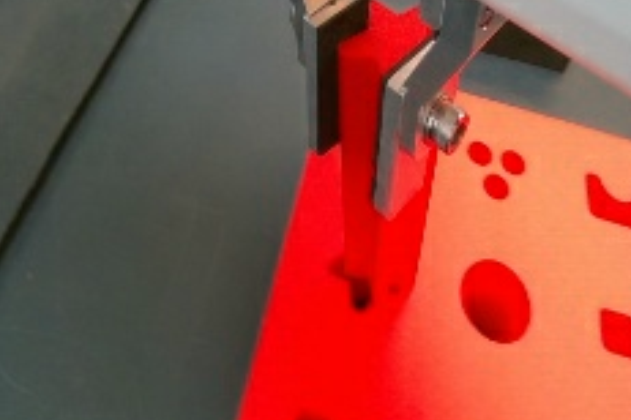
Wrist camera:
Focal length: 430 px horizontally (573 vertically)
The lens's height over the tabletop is 0.233 m.
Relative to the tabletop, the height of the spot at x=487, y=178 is 0.048 m.
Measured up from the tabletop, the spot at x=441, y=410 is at 0.049 m.
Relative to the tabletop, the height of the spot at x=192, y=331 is 0.000 m.
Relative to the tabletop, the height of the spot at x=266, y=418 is 0.049 m.
